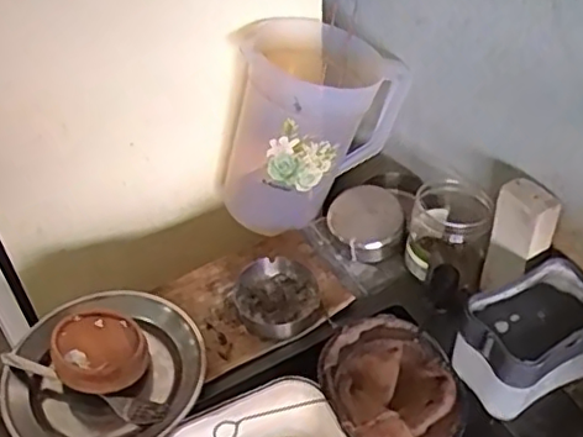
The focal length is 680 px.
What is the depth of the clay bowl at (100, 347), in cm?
73.6
